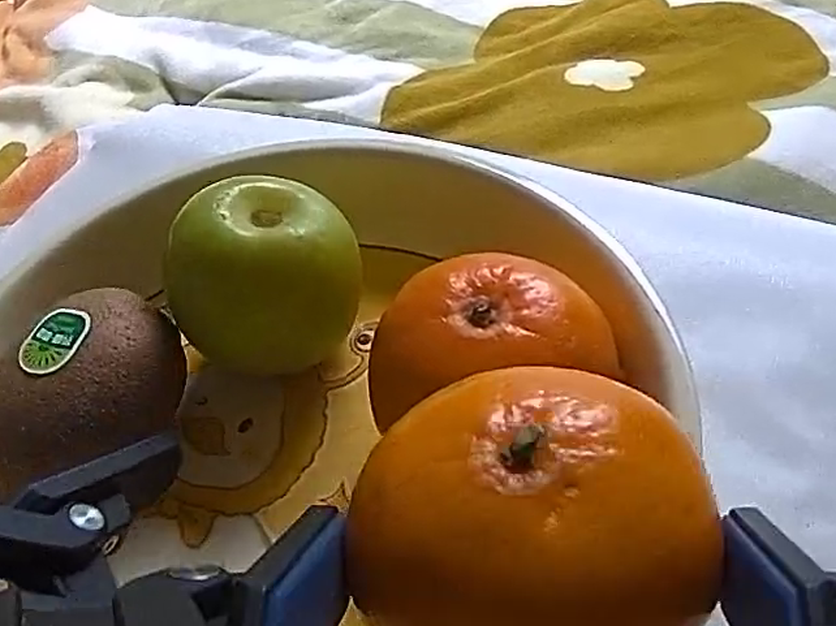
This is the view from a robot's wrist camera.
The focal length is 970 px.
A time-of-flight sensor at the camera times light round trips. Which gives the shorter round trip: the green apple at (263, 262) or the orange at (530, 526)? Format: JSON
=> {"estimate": "the orange"}
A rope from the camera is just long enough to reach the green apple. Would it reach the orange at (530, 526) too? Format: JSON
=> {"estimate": "yes"}
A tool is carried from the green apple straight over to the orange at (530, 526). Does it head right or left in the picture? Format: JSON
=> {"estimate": "right"}
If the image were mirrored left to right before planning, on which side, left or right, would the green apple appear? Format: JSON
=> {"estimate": "right"}
